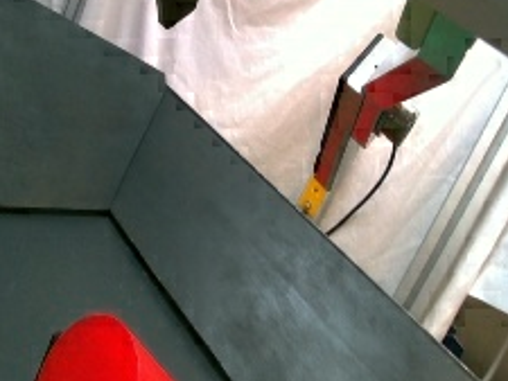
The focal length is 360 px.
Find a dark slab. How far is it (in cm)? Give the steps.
Location: (308, 339)
Opposite edges: (233, 379), (346, 260)
Span in pixels = sqrt((346 - 233)^2 + (379 - 260)^2) = 164 px
Physical span: about 19.3 cm
Distance = focal length * physical span / span in pixels = 360 * 19.3 / 164 = 42.4 cm
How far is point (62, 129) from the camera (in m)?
0.468
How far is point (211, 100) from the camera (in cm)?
75.2
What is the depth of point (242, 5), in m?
0.754
